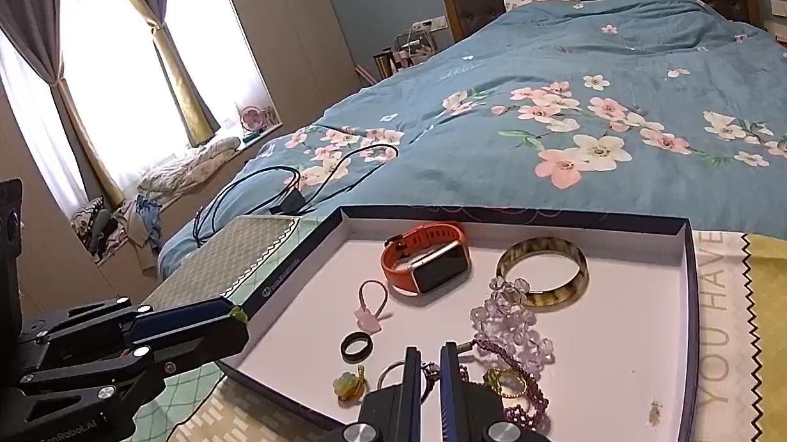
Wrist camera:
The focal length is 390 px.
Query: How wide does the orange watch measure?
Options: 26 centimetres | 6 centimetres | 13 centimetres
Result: 6 centimetres
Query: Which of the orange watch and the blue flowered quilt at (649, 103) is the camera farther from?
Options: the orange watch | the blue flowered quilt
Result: the blue flowered quilt
